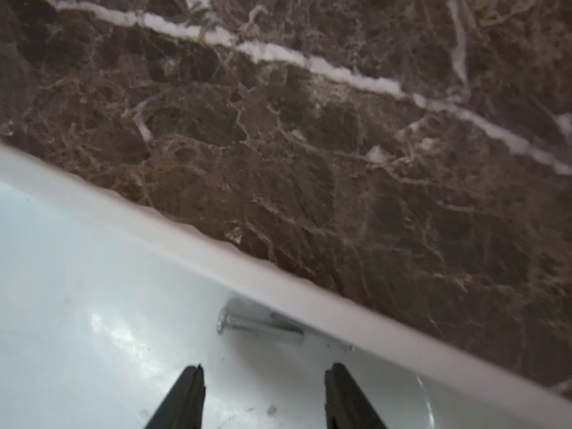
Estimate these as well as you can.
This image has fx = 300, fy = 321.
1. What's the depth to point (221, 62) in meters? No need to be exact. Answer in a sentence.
The depth of point (221, 62) is 0.12 m.
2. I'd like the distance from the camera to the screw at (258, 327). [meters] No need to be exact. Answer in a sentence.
From the lens, the screw at (258, 327) is about 0.12 m away.
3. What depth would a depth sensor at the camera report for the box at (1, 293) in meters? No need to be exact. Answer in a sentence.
The z-distance from the camera to the box at (1, 293) is 0.11 m.
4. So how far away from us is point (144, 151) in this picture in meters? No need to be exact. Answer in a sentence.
In this image, the depth of point (144, 151) is roughly 0.12 m.
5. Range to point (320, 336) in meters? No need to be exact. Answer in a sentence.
The depth at point (320, 336) is 0.12 m.
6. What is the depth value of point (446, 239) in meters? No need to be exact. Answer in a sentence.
Point (446, 239) sits 0.12 m from the camera.
